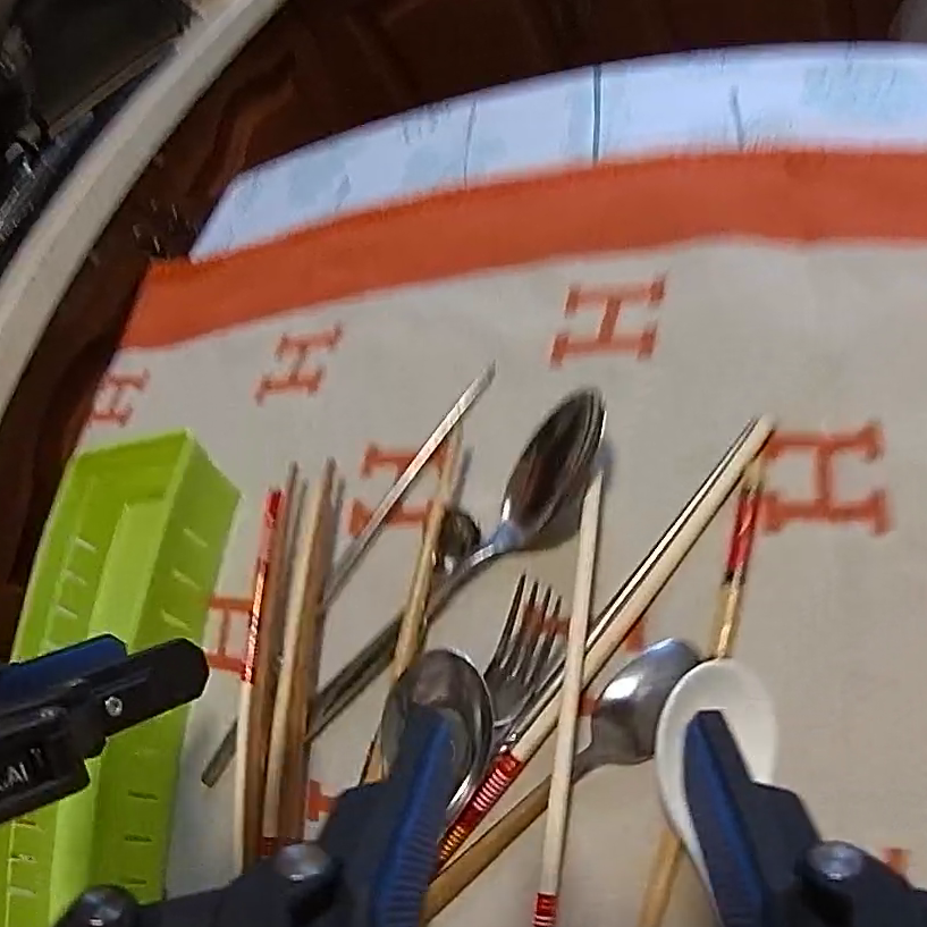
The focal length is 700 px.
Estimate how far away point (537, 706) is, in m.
0.234
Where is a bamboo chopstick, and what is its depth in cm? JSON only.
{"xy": [592, 500], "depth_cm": 25.5}
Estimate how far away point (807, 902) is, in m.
0.074
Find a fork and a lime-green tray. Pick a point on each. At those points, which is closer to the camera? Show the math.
Fork: pixel (529, 649), depth ≈ 24.7 cm
Lime-green tray: pixel (138, 527), depth ≈ 34.5 cm
Compare the depths: 24.7 < 34.5
Closer: fork
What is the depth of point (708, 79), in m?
0.361
